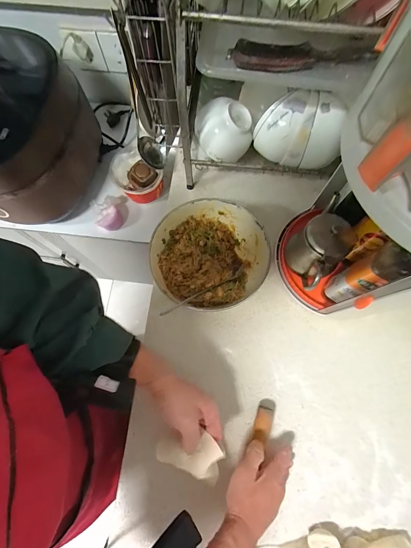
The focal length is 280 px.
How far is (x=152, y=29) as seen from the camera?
0.32m

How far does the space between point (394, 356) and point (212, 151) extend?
0.49 metres

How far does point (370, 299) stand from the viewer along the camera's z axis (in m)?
0.34

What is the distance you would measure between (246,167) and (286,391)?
40.8 cm

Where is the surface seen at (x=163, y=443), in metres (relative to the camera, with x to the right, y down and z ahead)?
(-0.059, 0.240, 0.390)

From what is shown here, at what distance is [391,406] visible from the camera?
46.3 cm

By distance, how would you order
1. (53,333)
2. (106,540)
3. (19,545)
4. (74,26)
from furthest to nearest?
(74,26) → (106,540) → (53,333) → (19,545)

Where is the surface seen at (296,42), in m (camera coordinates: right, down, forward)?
(0.119, -0.300, 0.359)

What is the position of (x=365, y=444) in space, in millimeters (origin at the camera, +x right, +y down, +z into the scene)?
(260, 277, 449)

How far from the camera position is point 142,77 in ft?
1.38

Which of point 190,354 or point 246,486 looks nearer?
point 246,486

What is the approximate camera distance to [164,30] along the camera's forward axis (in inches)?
12.87

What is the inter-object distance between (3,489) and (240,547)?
0.29 m

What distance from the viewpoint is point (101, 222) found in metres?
0.62

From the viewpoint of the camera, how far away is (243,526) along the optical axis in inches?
13.44

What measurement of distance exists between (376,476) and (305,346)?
218mm

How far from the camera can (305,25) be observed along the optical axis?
286 mm

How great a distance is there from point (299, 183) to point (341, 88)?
0.22m

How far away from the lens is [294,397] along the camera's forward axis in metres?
0.48

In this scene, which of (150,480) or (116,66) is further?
(116,66)

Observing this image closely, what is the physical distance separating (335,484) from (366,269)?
0.35 meters

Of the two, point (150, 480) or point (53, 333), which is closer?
point (53, 333)

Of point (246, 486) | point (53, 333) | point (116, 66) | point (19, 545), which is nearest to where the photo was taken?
point (19, 545)
